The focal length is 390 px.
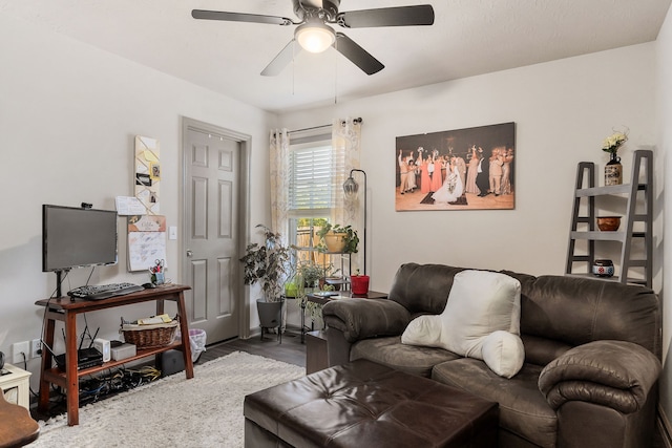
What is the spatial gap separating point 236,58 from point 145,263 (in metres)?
1.83

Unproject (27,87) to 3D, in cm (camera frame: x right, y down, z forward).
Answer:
(-204, -91, 262)

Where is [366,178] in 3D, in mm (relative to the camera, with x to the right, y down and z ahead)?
(314, -457, 3994)

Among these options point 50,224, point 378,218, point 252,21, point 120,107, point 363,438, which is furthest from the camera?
point 378,218

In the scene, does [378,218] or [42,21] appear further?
[378,218]

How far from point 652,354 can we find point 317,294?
7.34 feet

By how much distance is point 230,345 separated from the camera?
401 cm

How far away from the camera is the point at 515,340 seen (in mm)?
2072

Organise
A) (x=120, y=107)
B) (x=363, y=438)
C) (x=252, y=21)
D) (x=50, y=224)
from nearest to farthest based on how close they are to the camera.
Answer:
(x=363, y=438), (x=252, y=21), (x=50, y=224), (x=120, y=107)

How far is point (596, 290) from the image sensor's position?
218 centimetres

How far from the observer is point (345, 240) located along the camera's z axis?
350cm

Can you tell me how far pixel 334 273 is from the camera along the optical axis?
412 cm

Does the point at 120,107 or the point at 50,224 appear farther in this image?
the point at 120,107

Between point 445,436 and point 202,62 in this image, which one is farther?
point 202,62

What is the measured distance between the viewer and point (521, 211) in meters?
3.18

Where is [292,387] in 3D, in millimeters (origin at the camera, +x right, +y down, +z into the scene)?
(-204, 766, 1844)

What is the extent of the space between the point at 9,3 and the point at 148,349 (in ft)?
7.80

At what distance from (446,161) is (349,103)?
1.26 meters

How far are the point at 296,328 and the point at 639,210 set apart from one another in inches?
131

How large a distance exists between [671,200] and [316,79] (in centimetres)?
267

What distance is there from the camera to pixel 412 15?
1858 millimetres

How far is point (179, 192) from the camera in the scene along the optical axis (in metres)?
3.58

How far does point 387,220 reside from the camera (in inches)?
152
